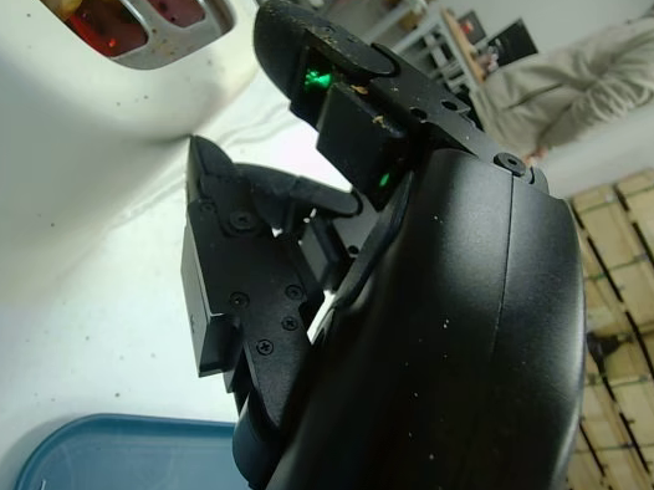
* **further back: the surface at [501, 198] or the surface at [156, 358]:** The surface at [156, 358].
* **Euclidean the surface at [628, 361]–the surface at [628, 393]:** 21.5 cm.
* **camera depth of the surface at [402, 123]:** 8.9 cm.
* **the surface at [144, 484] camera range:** 20.3 cm.
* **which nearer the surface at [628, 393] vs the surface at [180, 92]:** The surface at [180, 92].
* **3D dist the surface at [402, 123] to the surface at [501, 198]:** 3.1 cm.
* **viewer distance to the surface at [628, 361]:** 248.9 cm.
